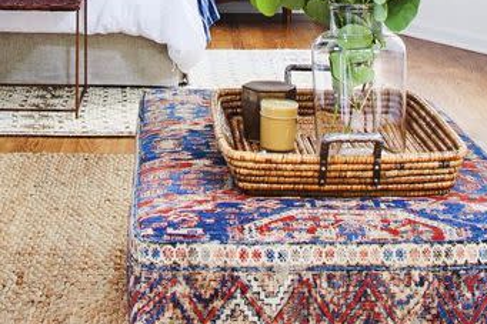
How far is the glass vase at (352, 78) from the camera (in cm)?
263.5
